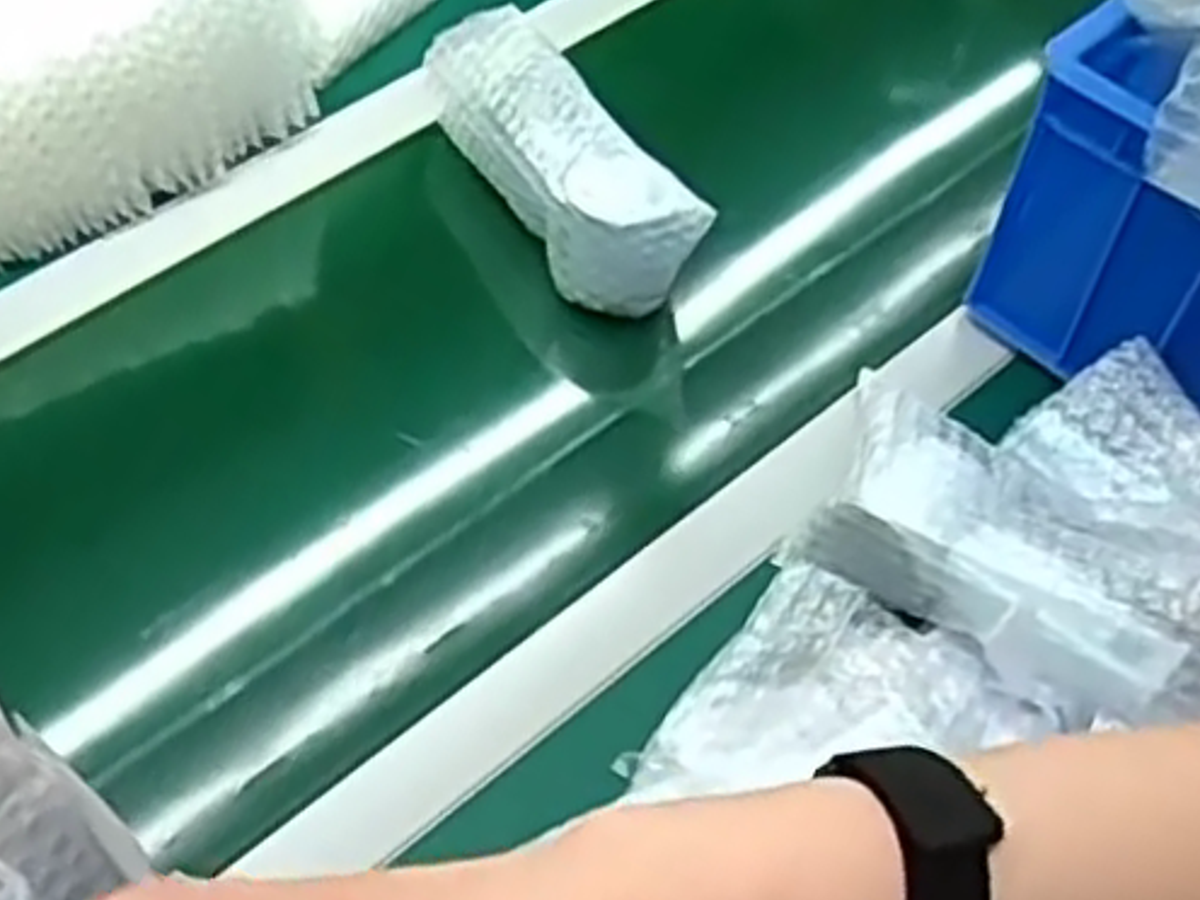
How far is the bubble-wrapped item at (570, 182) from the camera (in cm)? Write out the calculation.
Edge pixels: (433, 45), (671, 294)
True span ≈ 18.8 cm
Span in the image = sqrt((671 - 433)^2 + (294 - 45)^2) = 344 px
Focal length ≈ 1460 px
Distance from the camera = focal length * true span / span in the image = 1460 * 18.8 / 344 = 79.8 cm
